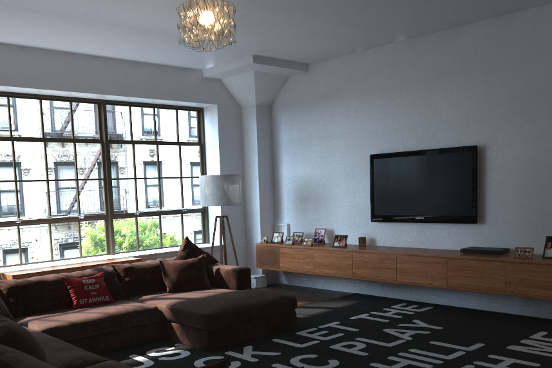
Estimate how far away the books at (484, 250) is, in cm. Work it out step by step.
Opposite edges: (460, 249), (509, 251)
True size: about 50.5 cm
Size in pixels = sqrt((509 - 460)^2 + (251 - 249)^2) = 49 px
Focal length: about 570 px
Distance = focal length * true size / size in pixels = 570 * 50.5 / 49 = 587.4 cm
